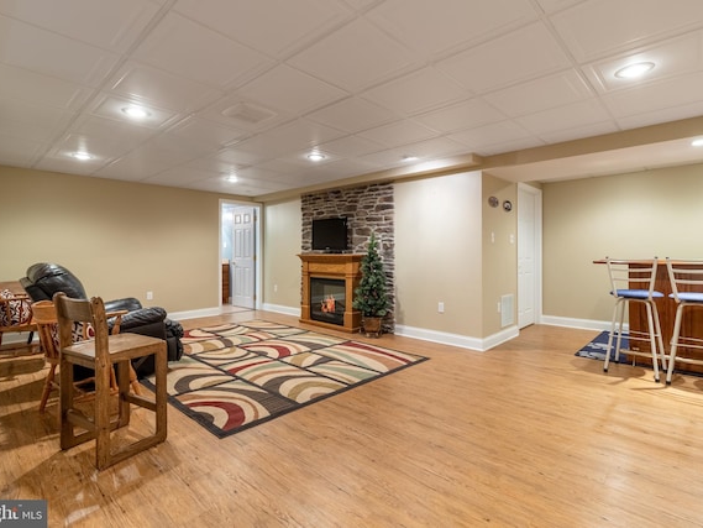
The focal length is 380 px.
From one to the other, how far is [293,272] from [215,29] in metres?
5.20

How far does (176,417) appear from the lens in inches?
104

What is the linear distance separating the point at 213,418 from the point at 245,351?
169 centimetres

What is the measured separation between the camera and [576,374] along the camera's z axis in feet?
11.7

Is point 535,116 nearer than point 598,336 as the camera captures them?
Yes

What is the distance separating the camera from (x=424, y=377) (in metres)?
3.47

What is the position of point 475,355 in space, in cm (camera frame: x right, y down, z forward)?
(140, 103, 423)

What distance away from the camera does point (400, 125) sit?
3.31 meters

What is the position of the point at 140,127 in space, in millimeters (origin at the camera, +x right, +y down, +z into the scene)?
(-1872, -1205, 3374)

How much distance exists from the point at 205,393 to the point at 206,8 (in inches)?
103

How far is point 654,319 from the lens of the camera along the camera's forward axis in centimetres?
361

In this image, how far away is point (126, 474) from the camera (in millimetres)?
1972

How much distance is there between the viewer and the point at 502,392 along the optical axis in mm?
3096

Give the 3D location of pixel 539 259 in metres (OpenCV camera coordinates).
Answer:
(3.07, -0.08, 6.10)

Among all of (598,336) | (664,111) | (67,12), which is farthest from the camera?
(598,336)

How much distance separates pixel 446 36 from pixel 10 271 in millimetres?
5874

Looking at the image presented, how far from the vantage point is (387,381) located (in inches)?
133

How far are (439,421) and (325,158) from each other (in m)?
3.16

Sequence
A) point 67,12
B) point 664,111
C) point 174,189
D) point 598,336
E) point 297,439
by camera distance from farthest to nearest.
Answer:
point 174,189 > point 598,336 > point 664,111 > point 297,439 > point 67,12

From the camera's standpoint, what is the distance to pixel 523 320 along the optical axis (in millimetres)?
5740

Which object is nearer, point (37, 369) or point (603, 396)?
point (603, 396)

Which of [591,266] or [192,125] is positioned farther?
[591,266]

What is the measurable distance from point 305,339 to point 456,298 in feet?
6.57
